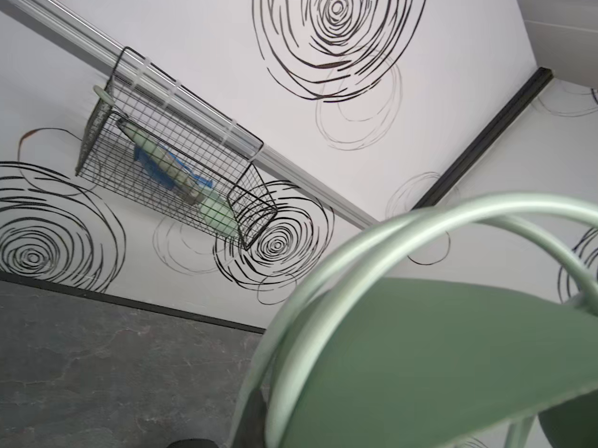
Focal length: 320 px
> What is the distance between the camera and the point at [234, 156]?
Approximately 0.579 m
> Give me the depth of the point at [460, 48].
Approximately 0.689 m
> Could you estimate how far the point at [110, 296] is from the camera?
Approximately 0.655 m
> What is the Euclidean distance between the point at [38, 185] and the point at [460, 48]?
Approximately 0.846 m
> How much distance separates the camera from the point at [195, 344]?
Approximately 0.703 m
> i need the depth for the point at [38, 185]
Approximately 0.507 m
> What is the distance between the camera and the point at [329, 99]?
Approximately 0.633 m
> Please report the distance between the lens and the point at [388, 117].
Approximately 0.718 m
